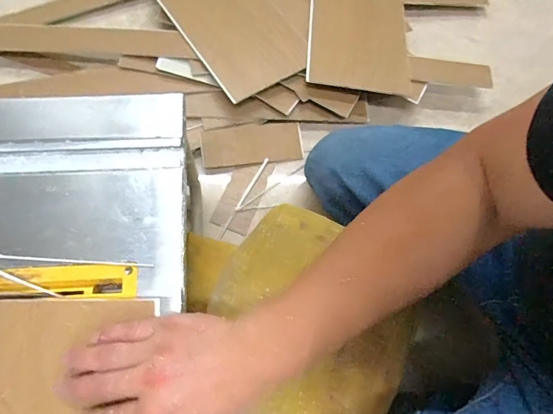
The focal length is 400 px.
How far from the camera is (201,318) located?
0.334 metres

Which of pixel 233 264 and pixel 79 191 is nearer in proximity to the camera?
pixel 79 191

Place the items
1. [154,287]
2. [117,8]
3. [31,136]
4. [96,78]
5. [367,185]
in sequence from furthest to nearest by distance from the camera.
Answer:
[117,8] → [96,78] → [367,185] → [31,136] → [154,287]

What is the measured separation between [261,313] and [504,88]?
2.505 ft

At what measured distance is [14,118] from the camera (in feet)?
1.410

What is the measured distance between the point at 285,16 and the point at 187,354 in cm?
67.3

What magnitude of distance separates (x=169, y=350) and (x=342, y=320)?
13.7cm

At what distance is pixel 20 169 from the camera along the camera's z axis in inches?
16.27

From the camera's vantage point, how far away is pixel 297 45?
2.459 feet

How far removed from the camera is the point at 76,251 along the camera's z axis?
388 millimetres

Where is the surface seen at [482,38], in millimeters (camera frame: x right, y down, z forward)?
(436, -358, 880)

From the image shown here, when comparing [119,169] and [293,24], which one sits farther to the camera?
[293,24]

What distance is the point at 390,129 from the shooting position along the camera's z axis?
600mm

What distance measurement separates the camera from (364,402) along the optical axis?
1.362 ft

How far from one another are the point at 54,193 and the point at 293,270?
26.3cm

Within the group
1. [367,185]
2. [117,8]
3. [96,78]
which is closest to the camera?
[367,185]

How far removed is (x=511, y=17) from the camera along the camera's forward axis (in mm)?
917

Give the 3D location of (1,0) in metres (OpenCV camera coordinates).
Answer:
(-0.589, -0.444, 0.836)

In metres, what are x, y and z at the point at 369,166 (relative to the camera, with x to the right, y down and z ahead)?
(0.128, -0.057, 0.568)

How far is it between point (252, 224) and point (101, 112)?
1.101ft

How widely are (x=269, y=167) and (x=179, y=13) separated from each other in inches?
12.99

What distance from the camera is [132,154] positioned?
0.431 meters

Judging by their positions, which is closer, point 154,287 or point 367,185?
point 154,287
